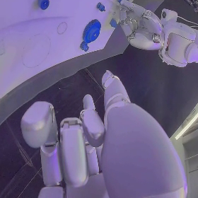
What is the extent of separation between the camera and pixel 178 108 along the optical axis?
90.4cm

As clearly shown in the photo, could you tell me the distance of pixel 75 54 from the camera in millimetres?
291

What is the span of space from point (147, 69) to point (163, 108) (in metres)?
0.437

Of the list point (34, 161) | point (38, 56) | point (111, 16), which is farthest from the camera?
point (34, 161)

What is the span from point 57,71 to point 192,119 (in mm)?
2630

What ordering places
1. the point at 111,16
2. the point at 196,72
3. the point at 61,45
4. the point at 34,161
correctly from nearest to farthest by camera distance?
the point at 61,45 → the point at 111,16 → the point at 34,161 → the point at 196,72

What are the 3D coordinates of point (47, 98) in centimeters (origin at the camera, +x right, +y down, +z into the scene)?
(-41.9, -1.2, 72.9)

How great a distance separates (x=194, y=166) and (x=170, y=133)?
180.5 cm

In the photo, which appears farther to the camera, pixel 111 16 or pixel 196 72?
pixel 196 72

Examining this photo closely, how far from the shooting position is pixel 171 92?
894 millimetres

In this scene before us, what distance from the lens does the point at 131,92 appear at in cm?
104.2

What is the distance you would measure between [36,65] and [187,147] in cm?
318.8

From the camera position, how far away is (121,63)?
0.983 metres

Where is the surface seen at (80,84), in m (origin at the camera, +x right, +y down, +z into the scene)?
(-0.183, -0.114, 0.929)

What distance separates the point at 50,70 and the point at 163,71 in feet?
3.426

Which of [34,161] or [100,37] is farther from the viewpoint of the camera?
[34,161]

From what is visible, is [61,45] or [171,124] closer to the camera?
[61,45]

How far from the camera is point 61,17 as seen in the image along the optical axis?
15.6cm

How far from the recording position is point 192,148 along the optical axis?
5.201 ft

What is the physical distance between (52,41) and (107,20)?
192 millimetres

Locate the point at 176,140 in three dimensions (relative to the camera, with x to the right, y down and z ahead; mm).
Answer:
(1845, 760, 1681)

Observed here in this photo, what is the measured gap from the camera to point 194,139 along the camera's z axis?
1.618m

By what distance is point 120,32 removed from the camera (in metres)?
0.431
